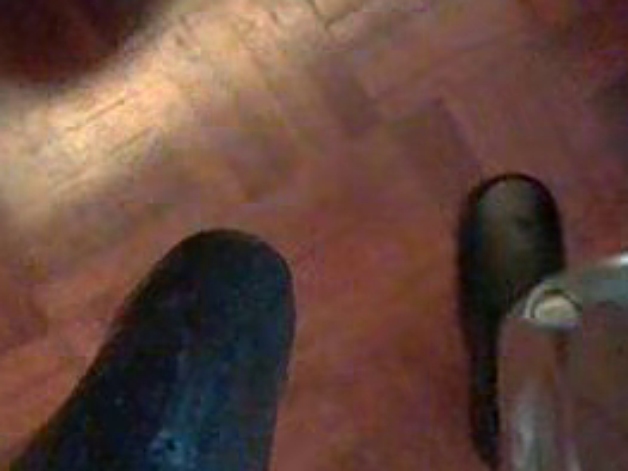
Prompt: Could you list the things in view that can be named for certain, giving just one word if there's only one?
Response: Floor

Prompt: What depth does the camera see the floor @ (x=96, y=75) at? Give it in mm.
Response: 643mm

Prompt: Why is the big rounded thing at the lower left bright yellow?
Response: It isn't yellow; it's a dark blue-black colour.

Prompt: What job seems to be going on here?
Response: No clear task visible

